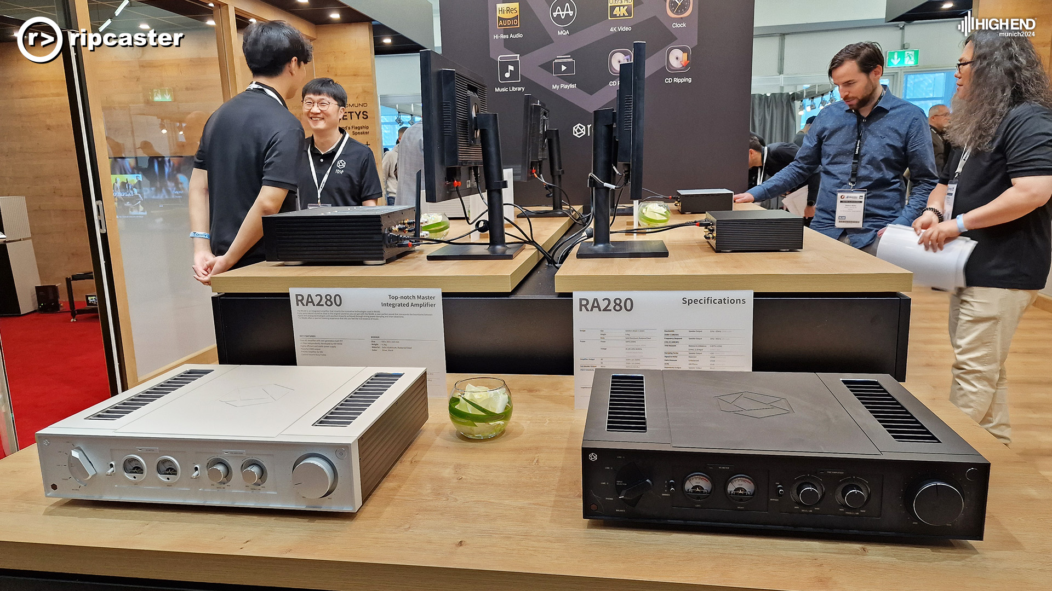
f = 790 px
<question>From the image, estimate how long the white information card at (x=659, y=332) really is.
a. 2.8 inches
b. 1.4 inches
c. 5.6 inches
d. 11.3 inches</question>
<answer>d</answer>
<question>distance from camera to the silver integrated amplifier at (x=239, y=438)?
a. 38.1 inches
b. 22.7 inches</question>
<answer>a</answer>
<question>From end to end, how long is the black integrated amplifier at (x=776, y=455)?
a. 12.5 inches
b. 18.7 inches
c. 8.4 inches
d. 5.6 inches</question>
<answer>b</answer>
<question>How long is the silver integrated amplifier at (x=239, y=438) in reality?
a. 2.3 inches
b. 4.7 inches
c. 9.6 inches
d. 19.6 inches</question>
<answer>d</answer>
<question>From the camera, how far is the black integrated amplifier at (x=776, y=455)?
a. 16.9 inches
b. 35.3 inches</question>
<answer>b</answer>
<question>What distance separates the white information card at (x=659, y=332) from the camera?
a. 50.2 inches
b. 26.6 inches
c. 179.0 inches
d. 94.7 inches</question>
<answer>a</answer>
